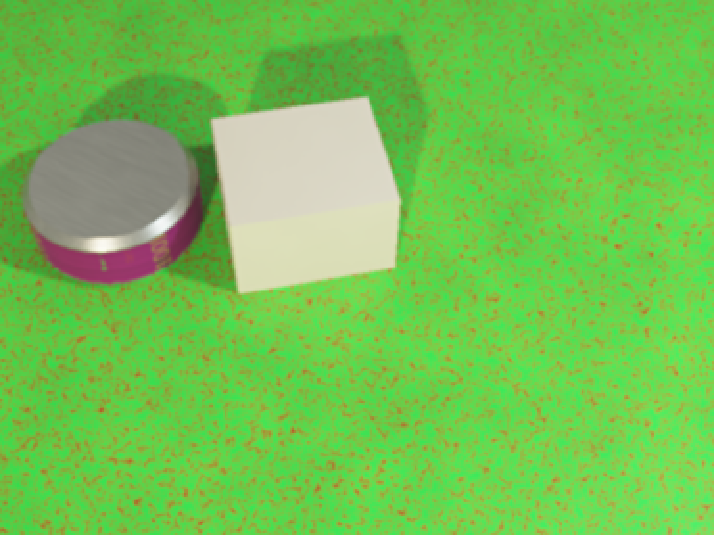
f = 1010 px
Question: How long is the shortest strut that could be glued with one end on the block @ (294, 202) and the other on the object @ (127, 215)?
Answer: About 0.4 in.

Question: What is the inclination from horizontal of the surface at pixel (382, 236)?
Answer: About 90 deg.

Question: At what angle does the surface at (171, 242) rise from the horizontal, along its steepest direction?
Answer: About 90 deg.

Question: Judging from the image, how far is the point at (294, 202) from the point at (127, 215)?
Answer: About 3.2 in.

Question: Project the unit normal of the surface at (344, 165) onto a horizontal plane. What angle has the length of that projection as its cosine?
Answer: About 90 deg.

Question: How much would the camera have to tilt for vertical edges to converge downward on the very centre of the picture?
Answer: About 36 deg.

